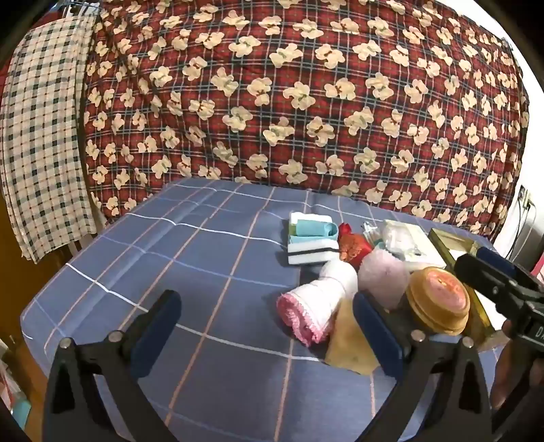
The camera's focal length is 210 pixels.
Query: Which is more close to camera, the point at column 118, row 96 or the rolled white sock at column 320, row 303? Tell me briefly.
Result: The rolled white sock at column 320, row 303, it seems.
Query: Which is closest to the camera between the point at column 341, row 273 and the point at column 93, row 203? Tell me briefly.
Result: Pretty sure it's the point at column 341, row 273.
Query: What's the depth to the point at column 232, row 137? Tell me briefly.
Result: 19.7 in, roughly.
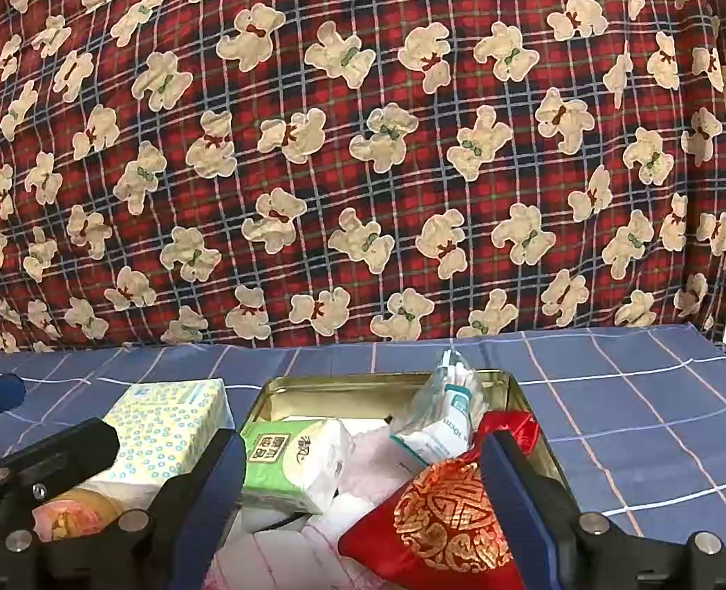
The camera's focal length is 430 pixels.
Query: Which is more close to camera, the gauze packet at column 447, row 409 or the pink-edged white towel at column 274, row 589? Tell me briefly.
Result: The pink-edged white towel, it seems.
Query: Which is closest to the camera between the red embroidered pouch at column 447, row 534 and the open gold tin at column 391, row 382? Tell me briefly.
Result: Pretty sure it's the red embroidered pouch.
Query: What's the depth to the green tissue pack at column 294, row 458? Tell me briefly.
Result: 8.0 in, roughly.
